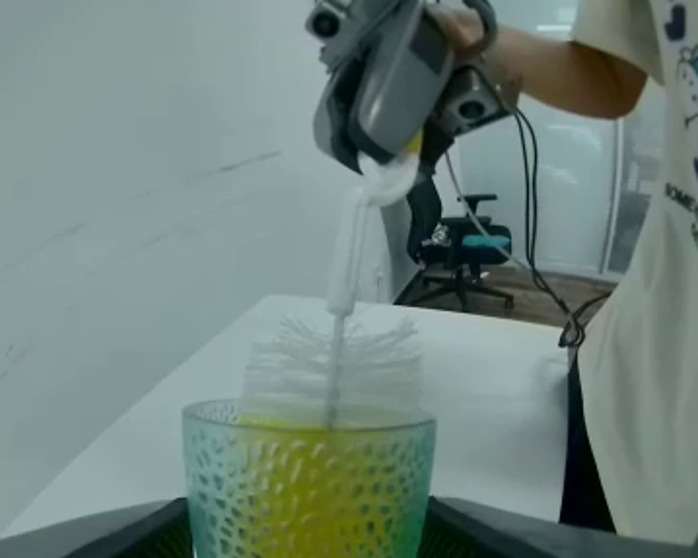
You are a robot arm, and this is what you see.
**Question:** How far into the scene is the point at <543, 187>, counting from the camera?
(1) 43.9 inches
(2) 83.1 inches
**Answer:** 2

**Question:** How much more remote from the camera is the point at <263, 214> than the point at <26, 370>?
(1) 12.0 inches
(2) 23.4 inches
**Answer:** 2

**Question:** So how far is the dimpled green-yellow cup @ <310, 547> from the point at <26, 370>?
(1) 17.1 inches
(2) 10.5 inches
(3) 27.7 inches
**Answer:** 3

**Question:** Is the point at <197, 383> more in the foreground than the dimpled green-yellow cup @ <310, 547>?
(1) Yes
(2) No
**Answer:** 2

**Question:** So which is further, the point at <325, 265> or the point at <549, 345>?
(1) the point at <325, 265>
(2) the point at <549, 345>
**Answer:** 1

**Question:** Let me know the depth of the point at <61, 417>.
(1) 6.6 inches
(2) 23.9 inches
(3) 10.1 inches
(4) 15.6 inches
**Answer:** 4

